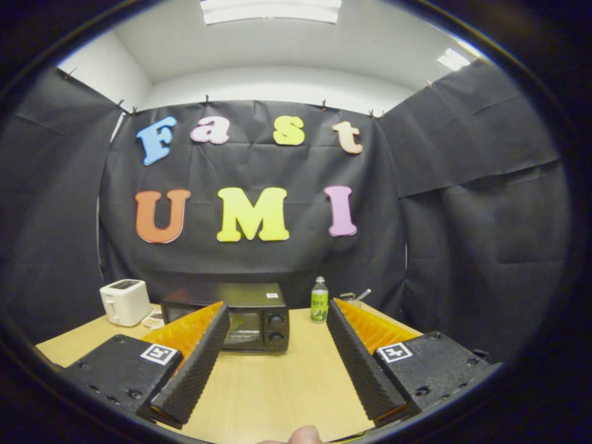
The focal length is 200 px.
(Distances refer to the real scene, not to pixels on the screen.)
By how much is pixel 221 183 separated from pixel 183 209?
0.833 feet

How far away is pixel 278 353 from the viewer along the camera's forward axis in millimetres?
445

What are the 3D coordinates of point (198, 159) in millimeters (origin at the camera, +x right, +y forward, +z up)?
(-530, 981, 407)

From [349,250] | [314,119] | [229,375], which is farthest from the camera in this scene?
[314,119]

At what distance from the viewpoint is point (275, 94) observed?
4.012 ft

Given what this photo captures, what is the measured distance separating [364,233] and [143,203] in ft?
4.047

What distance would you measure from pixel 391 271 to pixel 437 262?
0.300 meters

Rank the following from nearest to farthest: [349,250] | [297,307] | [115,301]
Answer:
1. [115,301]
2. [297,307]
3. [349,250]

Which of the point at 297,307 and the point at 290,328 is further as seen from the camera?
the point at 297,307

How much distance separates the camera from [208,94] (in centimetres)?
112.7

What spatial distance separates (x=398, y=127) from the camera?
112.8 centimetres

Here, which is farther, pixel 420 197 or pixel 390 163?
pixel 390 163

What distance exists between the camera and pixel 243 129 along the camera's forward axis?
1079 millimetres

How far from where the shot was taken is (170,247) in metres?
0.830

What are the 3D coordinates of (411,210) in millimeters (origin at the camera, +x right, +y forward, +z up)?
(697, 1073, 85)

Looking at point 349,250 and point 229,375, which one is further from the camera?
point 349,250

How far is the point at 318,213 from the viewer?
1.048 meters

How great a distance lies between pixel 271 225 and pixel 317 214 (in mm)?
250

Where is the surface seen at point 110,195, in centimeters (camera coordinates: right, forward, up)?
(-103.8, 77.3, 19.0)

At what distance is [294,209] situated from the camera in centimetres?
103.5

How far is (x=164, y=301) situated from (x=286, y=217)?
0.728 meters

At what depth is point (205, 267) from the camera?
33.26 inches

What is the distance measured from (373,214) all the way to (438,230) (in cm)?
41.1
